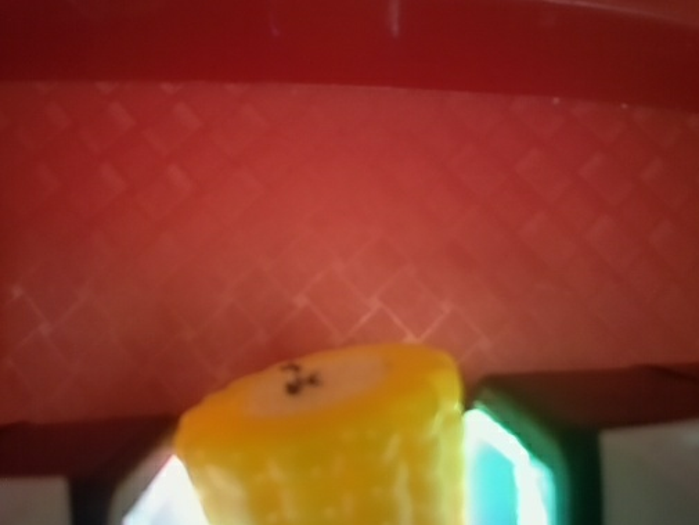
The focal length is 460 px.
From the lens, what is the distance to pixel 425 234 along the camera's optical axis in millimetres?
78

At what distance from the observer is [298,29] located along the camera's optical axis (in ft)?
0.243

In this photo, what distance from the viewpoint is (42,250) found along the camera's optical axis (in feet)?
0.241

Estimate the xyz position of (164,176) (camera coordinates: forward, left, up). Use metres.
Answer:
(0.077, 0.032, 0.015)

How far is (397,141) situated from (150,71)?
0.150 ft

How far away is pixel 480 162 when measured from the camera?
0.082 metres

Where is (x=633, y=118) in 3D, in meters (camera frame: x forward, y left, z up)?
(0.086, -0.054, 0.027)

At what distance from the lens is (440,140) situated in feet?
0.269

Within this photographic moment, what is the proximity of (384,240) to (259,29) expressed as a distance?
4.0 cm

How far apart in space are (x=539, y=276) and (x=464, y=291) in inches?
0.53

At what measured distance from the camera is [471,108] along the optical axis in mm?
84

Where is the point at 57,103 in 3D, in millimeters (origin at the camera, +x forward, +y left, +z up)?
(79, 53, 29)

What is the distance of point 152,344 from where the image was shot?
72 millimetres

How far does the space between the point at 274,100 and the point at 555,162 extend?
51mm

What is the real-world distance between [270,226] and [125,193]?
2.6 cm

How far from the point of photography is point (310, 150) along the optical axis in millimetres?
80

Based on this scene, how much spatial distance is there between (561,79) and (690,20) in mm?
22

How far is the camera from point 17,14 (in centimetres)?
6.9
